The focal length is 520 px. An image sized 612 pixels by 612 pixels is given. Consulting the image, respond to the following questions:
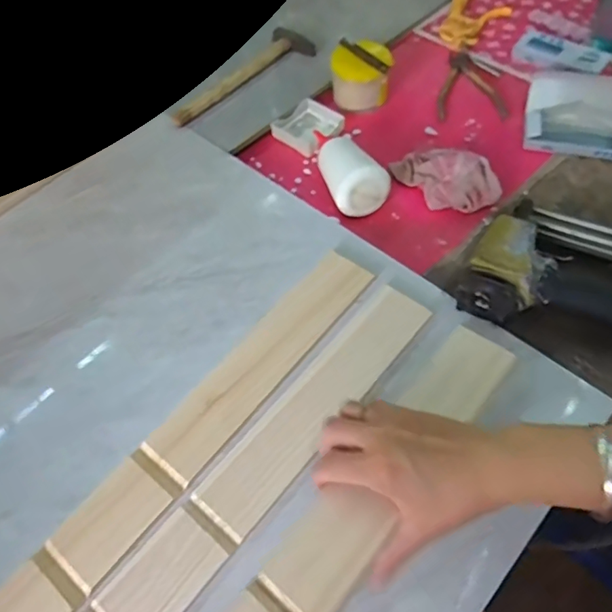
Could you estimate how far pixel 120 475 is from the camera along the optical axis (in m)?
0.43

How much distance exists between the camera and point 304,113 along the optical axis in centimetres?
72.6

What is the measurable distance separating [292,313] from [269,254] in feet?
0.27

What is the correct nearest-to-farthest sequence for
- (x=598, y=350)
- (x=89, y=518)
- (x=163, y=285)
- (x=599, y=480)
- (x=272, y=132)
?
1. (x=599, y=480)
2. (x=89, y=518)
3. (x=598, y=350)
4. (x=163, y=285)
5. (x=272, y=132)

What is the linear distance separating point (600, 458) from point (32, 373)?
48.3 cm

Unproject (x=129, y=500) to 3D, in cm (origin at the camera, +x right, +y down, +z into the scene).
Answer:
(-14.4, 15.8, 42.1)

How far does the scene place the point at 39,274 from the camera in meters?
0.57

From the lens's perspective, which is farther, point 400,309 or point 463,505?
point 400,309

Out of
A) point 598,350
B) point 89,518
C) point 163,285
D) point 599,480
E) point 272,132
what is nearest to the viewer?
point 599,480

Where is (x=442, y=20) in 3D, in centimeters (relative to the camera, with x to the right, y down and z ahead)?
(21.5, -45.3, 81.8)

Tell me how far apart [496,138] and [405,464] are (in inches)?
19.39

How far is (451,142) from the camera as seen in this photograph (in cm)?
68.4

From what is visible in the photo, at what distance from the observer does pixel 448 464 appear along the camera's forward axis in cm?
35.0

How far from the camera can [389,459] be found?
0.36m

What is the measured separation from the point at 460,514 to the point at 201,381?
0.815 feet

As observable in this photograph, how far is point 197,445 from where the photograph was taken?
44.2 cm

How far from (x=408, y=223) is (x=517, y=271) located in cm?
16.3

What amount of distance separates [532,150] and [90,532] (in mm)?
632

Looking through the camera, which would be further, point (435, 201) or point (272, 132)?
point (272, 132)

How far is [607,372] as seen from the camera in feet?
1.56

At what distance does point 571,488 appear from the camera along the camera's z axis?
32.4 cm

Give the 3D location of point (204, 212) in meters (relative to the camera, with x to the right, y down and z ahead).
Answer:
(-0.118, -0.109, 0.601)

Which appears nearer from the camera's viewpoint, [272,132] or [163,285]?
[163,285]
